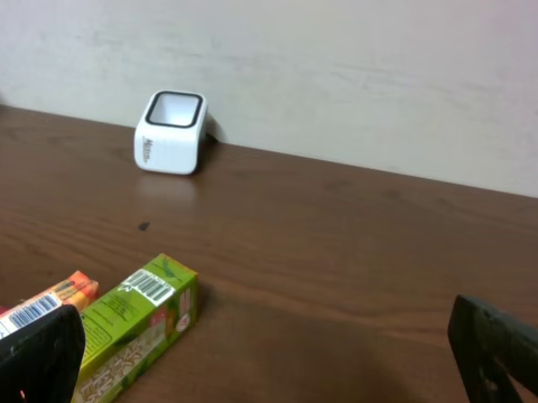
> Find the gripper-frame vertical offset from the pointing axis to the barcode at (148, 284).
down: 86 millimetres
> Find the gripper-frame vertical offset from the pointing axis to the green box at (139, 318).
down: 90 millimetres
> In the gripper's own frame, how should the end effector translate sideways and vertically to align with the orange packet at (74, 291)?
left: 124 millimetres, then down: 85 millimetres
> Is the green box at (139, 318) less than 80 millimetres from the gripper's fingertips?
no
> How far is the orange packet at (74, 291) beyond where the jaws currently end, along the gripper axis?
122 millimetres
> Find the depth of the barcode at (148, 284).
250 millimetres
